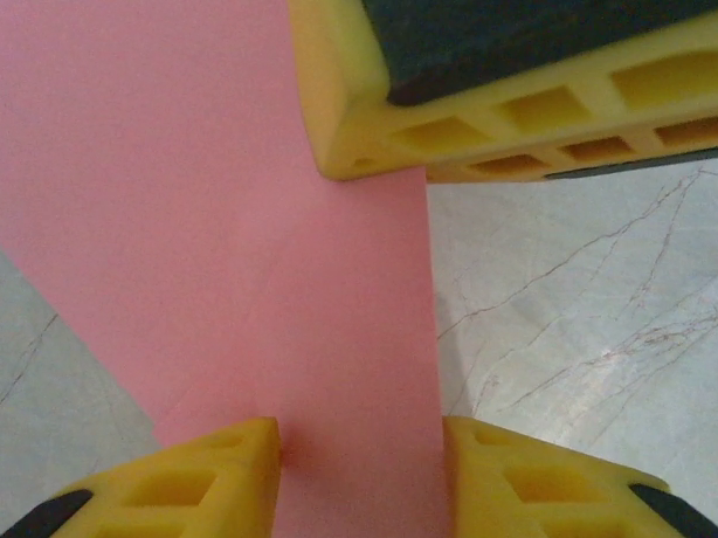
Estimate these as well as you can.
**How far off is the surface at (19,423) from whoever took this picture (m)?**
0.105 meters

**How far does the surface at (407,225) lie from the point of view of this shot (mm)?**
91 millimeters

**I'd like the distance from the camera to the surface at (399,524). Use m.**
0.093 meters

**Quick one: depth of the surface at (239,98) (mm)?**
107 millimeters

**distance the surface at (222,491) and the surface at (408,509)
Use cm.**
4.5 centimeters

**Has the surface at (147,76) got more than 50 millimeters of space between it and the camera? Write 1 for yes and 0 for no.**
1

